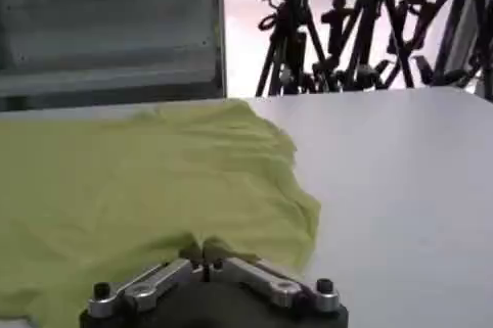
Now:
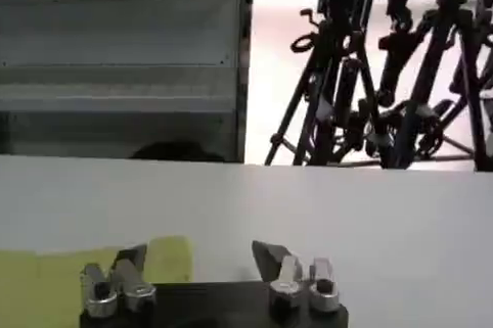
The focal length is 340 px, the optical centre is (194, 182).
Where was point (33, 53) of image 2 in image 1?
[46, 47]
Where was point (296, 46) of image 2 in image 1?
[262, 25]
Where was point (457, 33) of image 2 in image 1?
[383, 5]
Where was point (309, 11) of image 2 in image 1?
out of view
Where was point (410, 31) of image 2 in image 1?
[345, 6]
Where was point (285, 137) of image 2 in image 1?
hidden
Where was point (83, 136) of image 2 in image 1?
hidden
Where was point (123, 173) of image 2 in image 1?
[144, 109]
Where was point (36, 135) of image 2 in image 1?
hidden
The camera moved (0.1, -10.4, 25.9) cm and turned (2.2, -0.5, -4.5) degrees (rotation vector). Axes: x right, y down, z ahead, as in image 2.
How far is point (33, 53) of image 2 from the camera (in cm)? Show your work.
Match in image 1: (46, 47)
Lens distortion: small
Corrected for the turn = (46, 47) rotated by (-2.2, 0.5, 4.5) degrees = (62, 52)
Parallax in x = 62 - 33 = 29 px
Pixels from centre = 62 - 194 = -132 px
Depth = (focal length · move right - pixels from centre · move ahead) / parallax = (340 · 0.1 - (-132) · 25.9) / 29 = (34 - (-3418.8)) / 29 = 3452.8 / 29 = 119.1 cm
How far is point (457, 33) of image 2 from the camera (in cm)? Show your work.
Match in image 1: (383, 5)
Lens distortion: small
Corrected for the turn = (383, 5) rotated by (-2.2, 0.5, 4.5) degrees = (396, 36)
Parallax in x = 396 - 457 = -61 px
Pixels from centre = 396 - 194 = 202 px
Depth = (focal length · move right - pixels from centre · move ahead) / parallax = (340 · 0.1 - 202 · 25.9) / (-61) = (34 - 5231.8) / (-61) = -5197.8 / (-61) = 85.2 cm
